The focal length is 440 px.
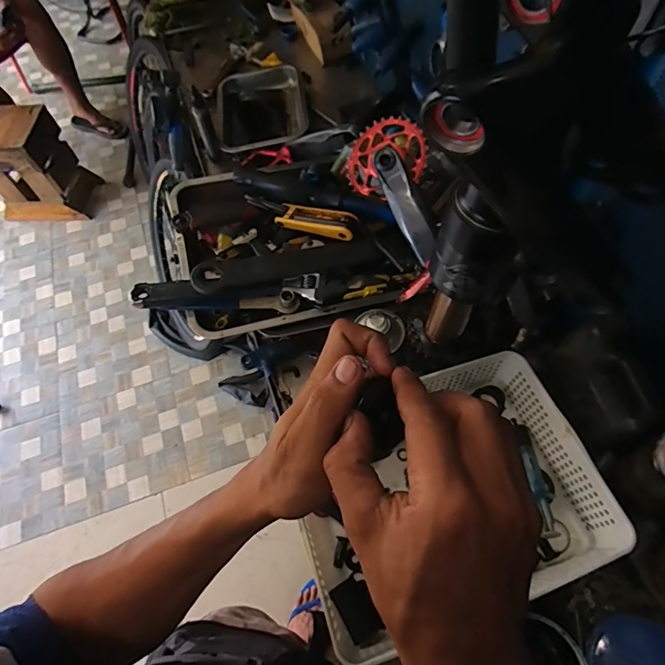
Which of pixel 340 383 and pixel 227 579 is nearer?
pixel 340 383

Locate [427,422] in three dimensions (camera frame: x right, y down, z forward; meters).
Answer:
(0.046, 0.044, 0.214)

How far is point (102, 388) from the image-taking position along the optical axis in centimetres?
161.1

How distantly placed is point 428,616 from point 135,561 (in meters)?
0.227

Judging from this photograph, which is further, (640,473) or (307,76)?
(307,76)

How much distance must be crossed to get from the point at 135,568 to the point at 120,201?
211.9 cm

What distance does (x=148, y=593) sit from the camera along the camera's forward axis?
309 mm

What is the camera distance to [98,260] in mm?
1924

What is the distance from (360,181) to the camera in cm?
67.1

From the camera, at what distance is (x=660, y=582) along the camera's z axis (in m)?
0.515

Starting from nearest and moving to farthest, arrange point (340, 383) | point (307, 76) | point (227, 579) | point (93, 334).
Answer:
1. point (340, 383)
2. point (307, 76)
3. point (227, 579)
4. point (93, 334)

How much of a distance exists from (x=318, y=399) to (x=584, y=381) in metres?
0.392

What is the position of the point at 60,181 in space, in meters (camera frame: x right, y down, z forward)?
(-1.200, -0.666, 1.924)

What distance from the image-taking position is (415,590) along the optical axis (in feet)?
0.615

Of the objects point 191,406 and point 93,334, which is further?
point 93,334

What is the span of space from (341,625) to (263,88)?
103.6 centimetres

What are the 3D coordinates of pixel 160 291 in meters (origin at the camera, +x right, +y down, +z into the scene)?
(-0.231, -0.055, 0.586)

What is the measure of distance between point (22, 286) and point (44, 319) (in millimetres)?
195

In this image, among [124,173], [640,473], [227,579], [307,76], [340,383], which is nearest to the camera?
[340,383]

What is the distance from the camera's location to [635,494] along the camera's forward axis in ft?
1.507

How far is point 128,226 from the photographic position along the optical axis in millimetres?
1978

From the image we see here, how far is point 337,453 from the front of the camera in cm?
23.0

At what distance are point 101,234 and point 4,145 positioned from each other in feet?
1.511
